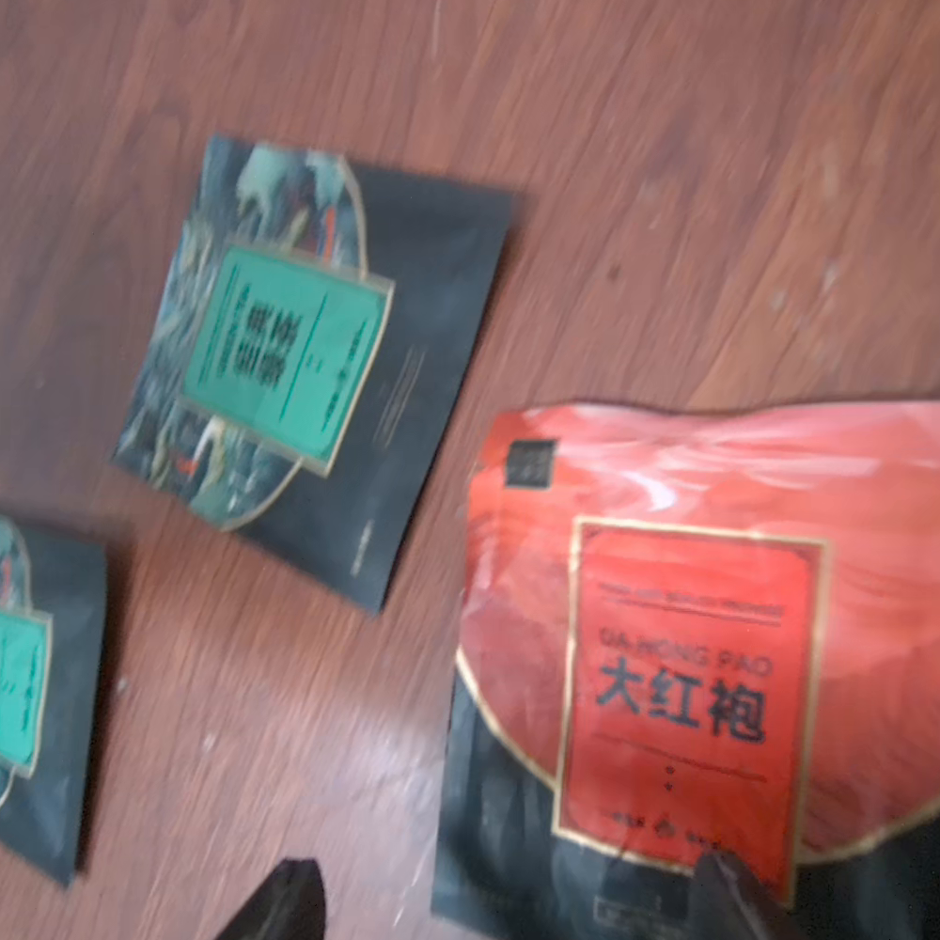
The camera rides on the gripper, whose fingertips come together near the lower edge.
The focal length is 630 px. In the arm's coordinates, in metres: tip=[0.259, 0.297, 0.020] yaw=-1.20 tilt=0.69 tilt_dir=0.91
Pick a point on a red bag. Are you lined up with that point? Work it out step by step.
Red bag: pixel (693, 688)
Where the gripper would land if lowered vertically: (544, 866)
Offset right in the image ≈ 0.025 m
Offset up in the image ≈ 0.029 m
Image right, in the arm's axes = (cos(yaw), sin(yaw)) = (cos(-1.20), sin(-1.20)) = (0.362, -0.932)
Image up, in the arm's axes = (-sin(yaw), cos(yaw)) = (0.932, 0.362)
Move = offset right × image right + offset up × image up = 0.025 × (0.362, -0.932) + 0.029 × (0.932, 0.362) = (0.036, -0.013) m
New position = tip + move = (0.259, 0.297) + (0.036, -0.013) = (0.295, 0.284) m
Distance to move = √(0.036² + (-0.013)²) = 0.038 m
Lined up (within 0.02 m)? 0.038 ≥ 0.02, so no
